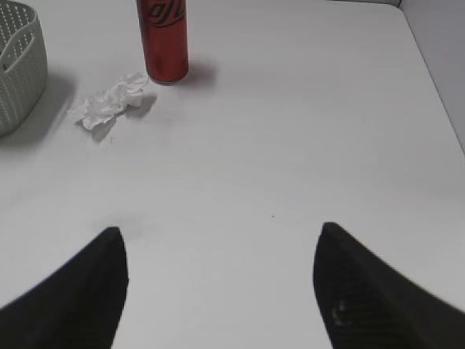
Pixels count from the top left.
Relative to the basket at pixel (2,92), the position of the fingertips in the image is lower.
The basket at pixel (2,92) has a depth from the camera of 38.1 centimeters.
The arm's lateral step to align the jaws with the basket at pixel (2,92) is 20.8 centimeters to the left.
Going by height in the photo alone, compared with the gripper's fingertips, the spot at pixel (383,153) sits higher.
